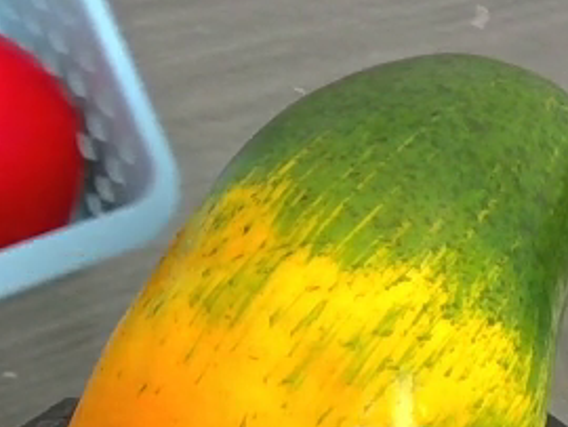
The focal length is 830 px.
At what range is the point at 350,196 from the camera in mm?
112

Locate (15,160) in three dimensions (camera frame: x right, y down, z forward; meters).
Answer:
(-0.075, -0.014, 0.235)

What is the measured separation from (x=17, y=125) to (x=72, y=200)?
1.07 inches

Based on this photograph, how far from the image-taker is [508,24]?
409 mm

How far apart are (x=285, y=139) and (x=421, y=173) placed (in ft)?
0.071

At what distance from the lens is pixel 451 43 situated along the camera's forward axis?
39.2 cm

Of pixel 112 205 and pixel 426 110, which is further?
pixel 112 205

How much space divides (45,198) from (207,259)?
14.4 cm

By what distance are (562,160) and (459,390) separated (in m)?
0.058

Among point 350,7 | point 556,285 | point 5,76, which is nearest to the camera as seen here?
point 556,285

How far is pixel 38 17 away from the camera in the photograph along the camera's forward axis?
0.901 feet

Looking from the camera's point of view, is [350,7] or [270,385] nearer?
[270,385]

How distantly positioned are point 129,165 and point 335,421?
0.534 feet

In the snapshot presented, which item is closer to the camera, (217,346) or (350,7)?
(217,346)

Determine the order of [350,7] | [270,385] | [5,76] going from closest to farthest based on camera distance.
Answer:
[270,385], [5,76], [350,7]

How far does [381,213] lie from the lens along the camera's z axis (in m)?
0.109

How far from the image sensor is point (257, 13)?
360 millimetres

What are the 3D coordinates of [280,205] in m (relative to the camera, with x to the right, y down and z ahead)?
(0.000, -0.001, 0.112)

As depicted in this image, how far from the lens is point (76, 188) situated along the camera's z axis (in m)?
0.251

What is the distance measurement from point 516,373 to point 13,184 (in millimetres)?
169

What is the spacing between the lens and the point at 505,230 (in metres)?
0.117

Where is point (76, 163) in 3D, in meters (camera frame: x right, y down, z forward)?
(-0.061, -0.014, 0.250)

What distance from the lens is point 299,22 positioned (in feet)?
1.199
